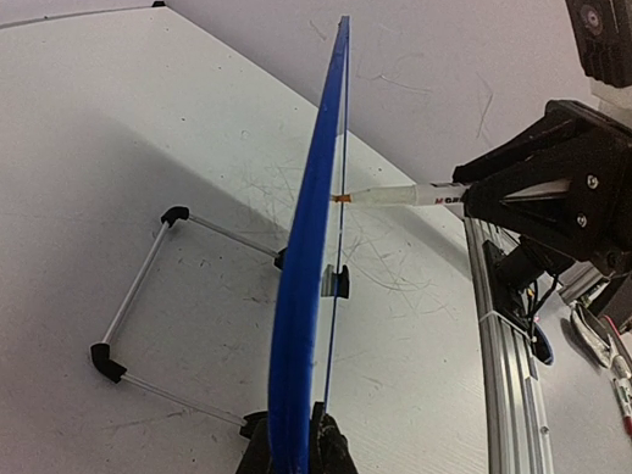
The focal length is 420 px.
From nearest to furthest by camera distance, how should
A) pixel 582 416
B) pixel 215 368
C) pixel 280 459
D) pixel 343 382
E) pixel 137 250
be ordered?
pixel 280 459
pixel 215 368
pixel 137 250
pixel 343 382
pixel 582 416

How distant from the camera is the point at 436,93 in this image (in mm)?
691

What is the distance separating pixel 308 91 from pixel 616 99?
0.625 metres

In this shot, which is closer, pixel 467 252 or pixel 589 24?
pixel 589 24

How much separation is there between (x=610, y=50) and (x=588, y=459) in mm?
561

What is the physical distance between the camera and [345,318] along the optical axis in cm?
37.4

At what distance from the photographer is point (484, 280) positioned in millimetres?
608

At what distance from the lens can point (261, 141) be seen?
511 mm

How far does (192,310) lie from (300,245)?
24.0 cm

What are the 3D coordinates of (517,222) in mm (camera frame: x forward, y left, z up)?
(184, -97, 6)

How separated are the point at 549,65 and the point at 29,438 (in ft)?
2.719

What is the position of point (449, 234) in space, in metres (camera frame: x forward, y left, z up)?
(0.667, -0.222, 0.003)

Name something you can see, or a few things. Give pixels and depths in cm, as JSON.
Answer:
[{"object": "aluminium rail", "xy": [505, 362], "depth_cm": 47.1}, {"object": "marker", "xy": [402, 193], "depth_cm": 18.4}, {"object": "board", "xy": [309, 263], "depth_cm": 6.3}]

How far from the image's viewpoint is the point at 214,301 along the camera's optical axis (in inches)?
11.80

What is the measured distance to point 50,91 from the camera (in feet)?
1.110

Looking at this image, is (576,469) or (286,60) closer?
(576,469)

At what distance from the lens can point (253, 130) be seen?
20.36 inches

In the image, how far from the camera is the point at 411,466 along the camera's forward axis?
0.962ft
